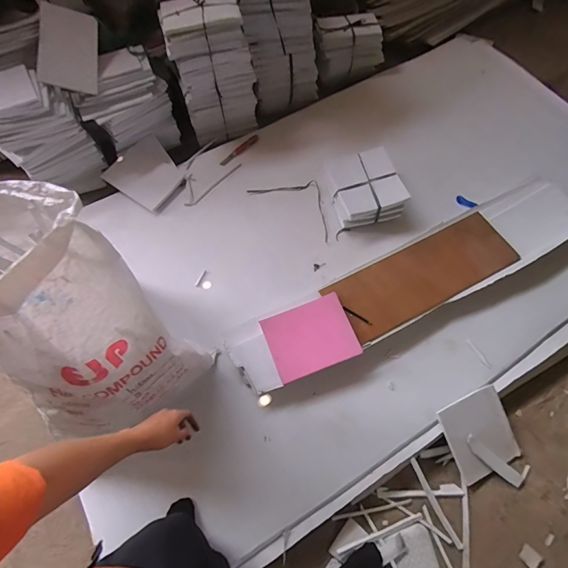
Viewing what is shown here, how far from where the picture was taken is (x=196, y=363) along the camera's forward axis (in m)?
1.047

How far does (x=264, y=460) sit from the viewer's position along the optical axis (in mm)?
1113

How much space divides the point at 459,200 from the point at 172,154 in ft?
3.952

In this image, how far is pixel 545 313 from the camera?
1284 millimetres

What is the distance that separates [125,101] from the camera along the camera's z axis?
1.409m

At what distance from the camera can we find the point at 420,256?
134.0 centimetres

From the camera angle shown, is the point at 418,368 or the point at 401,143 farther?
the point at 401,143

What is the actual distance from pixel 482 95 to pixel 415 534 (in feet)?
5.834

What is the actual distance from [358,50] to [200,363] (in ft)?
5.264

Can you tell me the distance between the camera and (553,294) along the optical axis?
1.311 meters

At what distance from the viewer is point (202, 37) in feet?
4.482

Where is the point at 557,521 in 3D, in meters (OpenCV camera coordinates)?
(0.798, 0.692, 1.097)

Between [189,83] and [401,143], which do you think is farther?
[401,143]

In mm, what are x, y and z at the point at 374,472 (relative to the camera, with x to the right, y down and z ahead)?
(264, 549, 1093)

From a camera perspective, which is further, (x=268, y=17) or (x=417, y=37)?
(x=417, y=37)

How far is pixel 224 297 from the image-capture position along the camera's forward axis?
1340mm

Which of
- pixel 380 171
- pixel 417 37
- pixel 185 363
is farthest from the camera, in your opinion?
pixel 417 37

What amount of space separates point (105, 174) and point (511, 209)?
156.5 cm

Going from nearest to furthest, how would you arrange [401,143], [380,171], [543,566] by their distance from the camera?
[543,566], [380,171], [401,143]

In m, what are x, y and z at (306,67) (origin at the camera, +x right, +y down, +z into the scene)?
(0.101, -0.978, 1.698)

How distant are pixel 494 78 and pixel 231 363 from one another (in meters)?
1.744

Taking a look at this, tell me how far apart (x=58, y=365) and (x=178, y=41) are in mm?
1231

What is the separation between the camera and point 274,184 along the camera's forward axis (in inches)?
59.66
